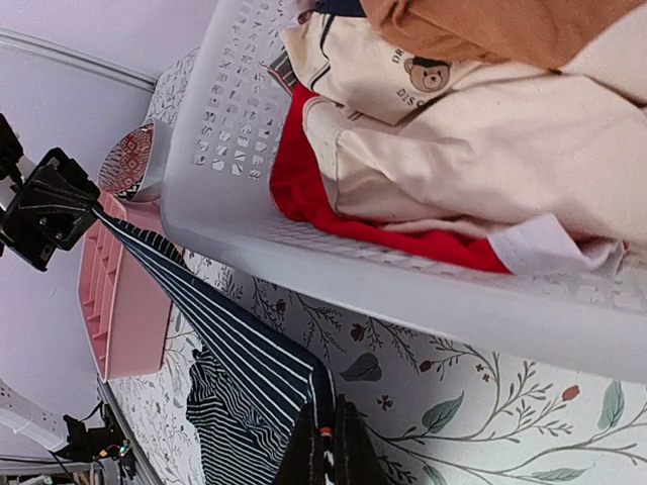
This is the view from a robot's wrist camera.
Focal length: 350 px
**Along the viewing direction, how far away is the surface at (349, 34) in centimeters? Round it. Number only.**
16

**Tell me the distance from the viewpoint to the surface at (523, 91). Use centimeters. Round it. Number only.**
11

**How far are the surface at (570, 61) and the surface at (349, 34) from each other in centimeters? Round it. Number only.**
12

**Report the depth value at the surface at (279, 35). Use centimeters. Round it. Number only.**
23

